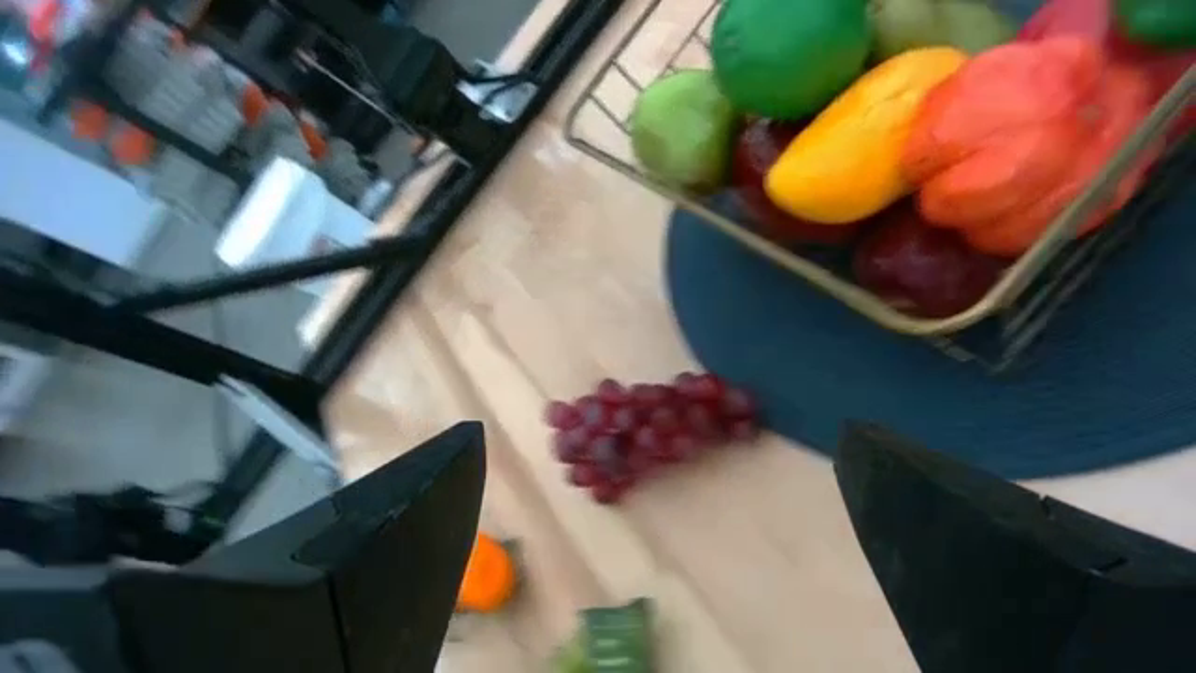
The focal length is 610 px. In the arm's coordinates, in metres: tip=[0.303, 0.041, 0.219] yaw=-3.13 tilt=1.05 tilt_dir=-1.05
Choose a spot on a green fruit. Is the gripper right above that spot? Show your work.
Green fruit: at (791, 45)
Going straight down, the gripper lands at: (964, 575)
Gap right in the picture ≈ 0.012 m (measured parallel to the ground, though from here the point appears left of the landing spot)
Gap up in the picture ≈ 0.207 m
Picture right, in the arm's axes = (cos(yaw), sin(yaw)) = (cos(-3.13), sin(-3.13)) = (-1.000, -0.012)
Picture up, in the arm's axes = (-sin(yaw), cos(yaw)) = (0.012, -1.000)
Move = gap right · picture right + gap up · picture up = 0.012 · (-1.000, -0.012) + 0.207 · (0.012, -1.000) = (-0.010, -0.207) m
New position = tip + move = (0.303, 0.041) + (-0.010, -0.207) = (0.293, -0.166) m
Length of the move = √((-0.010)² + (-0.207)²) = 0.207 m
Lined up (within 0.02 m)? 0.207 ≥ 0.02, so no
